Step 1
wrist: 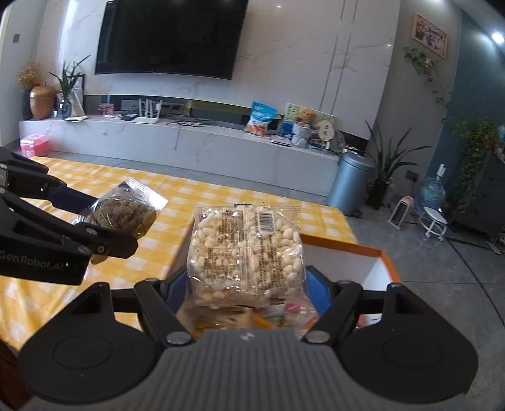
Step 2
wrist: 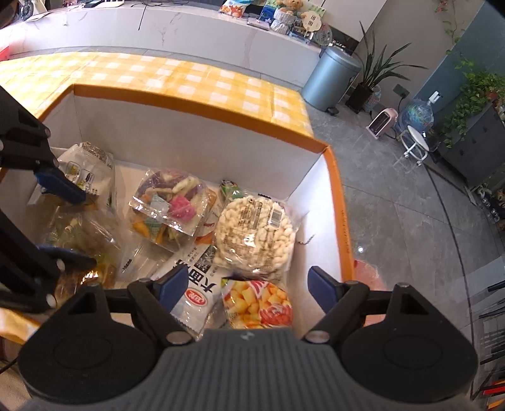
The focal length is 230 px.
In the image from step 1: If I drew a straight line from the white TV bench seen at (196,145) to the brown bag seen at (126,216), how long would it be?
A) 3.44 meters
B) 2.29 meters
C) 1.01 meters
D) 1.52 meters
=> D) 1.52 meters
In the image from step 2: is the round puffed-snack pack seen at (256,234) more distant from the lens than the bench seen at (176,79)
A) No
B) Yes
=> A) No
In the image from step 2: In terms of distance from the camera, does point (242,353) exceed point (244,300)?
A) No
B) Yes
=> A) No
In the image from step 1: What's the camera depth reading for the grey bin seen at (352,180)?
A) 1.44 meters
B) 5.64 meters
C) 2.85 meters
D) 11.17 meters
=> A) 1.44 meters
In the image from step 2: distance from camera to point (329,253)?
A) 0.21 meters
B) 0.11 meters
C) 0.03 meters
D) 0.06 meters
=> A) 0.21 meters
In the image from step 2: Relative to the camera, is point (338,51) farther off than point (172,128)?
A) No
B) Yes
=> B) Yes
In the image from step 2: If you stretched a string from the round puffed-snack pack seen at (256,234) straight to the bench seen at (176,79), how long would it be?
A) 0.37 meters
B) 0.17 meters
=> A) 0.37 meters
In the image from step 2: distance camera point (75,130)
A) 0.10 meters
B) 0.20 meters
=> B) 0.20 meters
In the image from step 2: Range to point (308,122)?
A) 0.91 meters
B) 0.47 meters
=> B) 0.47 meters
